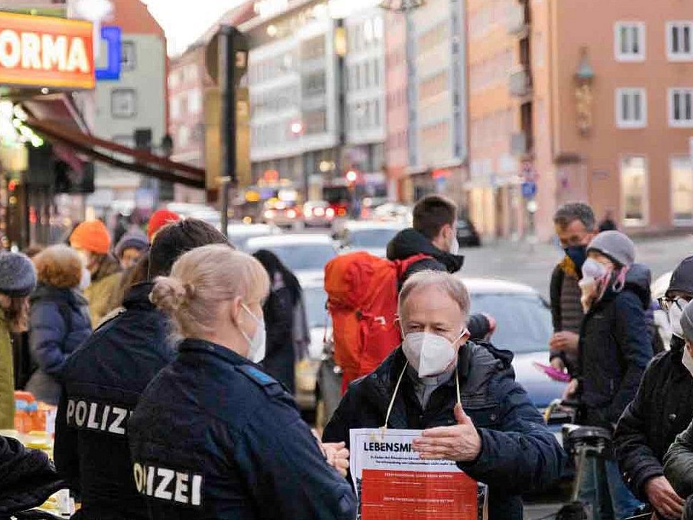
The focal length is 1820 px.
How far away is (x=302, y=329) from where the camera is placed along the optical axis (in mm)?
12950

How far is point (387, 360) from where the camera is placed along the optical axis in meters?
5.67

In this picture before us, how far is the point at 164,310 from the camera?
4240 millimetres

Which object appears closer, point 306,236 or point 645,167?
point 306,236

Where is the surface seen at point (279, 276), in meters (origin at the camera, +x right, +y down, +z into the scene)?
(-0.44, 0.11, 11.92)

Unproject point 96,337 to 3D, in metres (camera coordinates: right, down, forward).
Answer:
(-0.76, 0.24, 5.52)

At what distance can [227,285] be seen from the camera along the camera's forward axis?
163 inches

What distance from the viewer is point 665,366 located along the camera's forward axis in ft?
21.9

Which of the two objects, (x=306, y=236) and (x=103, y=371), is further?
(x=306, y=236)

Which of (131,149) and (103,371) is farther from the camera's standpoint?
(131,149)

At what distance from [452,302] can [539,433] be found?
478mm

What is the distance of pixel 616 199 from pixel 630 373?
229 feet

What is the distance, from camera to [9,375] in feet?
28.4

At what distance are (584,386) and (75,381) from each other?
4553mm

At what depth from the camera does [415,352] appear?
17.9ft

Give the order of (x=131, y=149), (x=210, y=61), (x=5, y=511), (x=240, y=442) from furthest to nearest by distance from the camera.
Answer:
(x=131, y=149)
(x=210, y=61)
(x=5, y=511)
(x=240, y=442)

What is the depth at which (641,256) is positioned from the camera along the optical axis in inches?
2522

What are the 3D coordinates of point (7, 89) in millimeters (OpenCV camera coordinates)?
(-3512, -1769, 18764)

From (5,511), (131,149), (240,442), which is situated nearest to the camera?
(240,442)

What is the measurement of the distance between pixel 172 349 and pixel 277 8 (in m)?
8.30

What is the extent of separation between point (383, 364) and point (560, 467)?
0.63 m

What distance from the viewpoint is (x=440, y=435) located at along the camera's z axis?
17.1 feet

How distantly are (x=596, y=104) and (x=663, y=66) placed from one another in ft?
12.5
